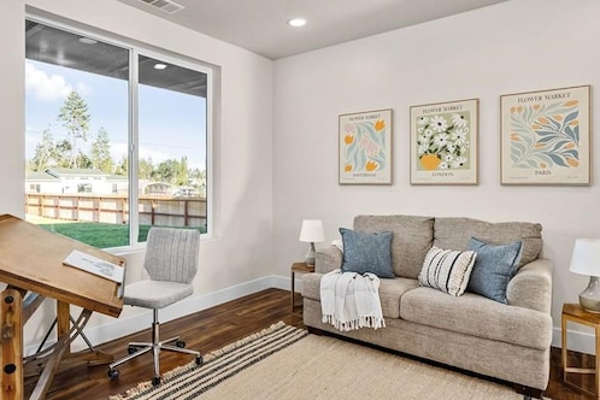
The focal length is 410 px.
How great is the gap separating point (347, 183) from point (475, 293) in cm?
176

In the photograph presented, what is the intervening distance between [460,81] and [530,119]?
2.22 feet

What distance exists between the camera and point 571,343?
3.31m

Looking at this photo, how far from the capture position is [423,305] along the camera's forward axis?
2.96m

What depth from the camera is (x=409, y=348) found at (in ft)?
10.0

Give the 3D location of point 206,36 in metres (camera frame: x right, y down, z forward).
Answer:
(-0.96, -1.68, 4.09)

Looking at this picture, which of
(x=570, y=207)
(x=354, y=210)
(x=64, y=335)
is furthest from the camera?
(x=354, y=210)

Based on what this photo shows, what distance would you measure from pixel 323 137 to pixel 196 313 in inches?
89.9

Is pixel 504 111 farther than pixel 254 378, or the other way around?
pixel 504 111

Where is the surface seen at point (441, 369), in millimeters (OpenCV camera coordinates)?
(970, 1162, 2948)

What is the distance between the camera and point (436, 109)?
3832 millimetres

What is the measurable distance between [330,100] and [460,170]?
62.3 inches

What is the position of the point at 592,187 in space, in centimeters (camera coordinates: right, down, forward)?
(218, -10, 320)

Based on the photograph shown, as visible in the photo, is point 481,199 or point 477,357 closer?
point 477,357

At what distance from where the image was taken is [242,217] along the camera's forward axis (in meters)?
4.65

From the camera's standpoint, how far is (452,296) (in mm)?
2970

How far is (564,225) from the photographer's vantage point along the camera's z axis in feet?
10.9

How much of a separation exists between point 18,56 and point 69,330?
1.90 m

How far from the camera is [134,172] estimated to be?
3.65 metres

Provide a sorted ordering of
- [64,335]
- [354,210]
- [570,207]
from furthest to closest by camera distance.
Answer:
[354,210]
[570,207]
[64,335]

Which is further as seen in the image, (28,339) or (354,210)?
(354,210)

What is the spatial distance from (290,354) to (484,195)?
2118 millimetres

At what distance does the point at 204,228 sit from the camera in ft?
14.4
